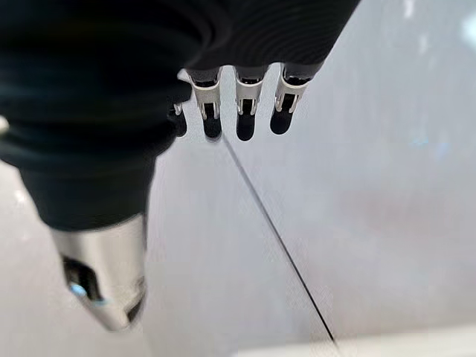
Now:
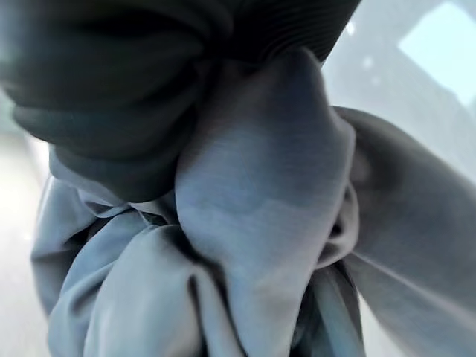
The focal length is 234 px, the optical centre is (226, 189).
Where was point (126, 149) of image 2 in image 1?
moved
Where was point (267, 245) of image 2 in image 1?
out of view
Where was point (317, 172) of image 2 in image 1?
out of view
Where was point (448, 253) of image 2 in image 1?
out of view
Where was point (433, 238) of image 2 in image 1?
out of view
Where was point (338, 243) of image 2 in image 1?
out of view
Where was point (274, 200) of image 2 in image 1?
out of view
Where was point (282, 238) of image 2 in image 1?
out of view
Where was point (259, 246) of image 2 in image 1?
out of view
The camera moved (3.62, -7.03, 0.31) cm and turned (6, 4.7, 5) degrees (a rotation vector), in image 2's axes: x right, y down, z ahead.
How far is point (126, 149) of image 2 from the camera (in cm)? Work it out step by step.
Same point in image 1: it moved, so can't triangulate
Depth ≈ 6.3 cm
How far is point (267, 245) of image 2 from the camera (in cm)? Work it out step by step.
Same point in image 1: out of view, so can't triangulate
Depth ≈ 6.5 cm
